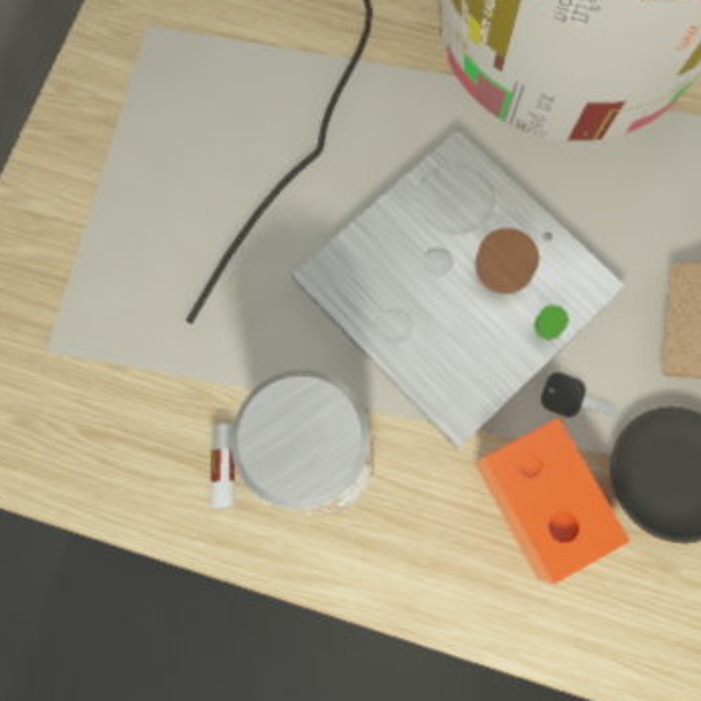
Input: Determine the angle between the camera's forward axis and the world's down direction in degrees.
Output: 13
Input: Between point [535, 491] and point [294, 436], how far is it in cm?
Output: 14
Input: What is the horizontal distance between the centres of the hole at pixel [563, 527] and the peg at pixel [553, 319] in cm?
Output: 12
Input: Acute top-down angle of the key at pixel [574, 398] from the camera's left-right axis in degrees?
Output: 22
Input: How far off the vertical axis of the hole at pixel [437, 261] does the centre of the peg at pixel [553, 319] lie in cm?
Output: 8
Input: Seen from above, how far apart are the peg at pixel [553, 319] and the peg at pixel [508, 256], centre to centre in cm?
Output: 5
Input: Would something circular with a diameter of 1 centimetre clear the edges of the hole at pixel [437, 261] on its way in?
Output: Yes.
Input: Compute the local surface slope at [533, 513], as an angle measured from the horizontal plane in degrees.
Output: 0
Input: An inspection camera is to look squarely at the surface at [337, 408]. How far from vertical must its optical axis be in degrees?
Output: 1
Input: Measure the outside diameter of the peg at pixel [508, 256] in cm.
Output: 4
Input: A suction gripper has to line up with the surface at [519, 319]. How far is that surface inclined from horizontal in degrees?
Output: 0
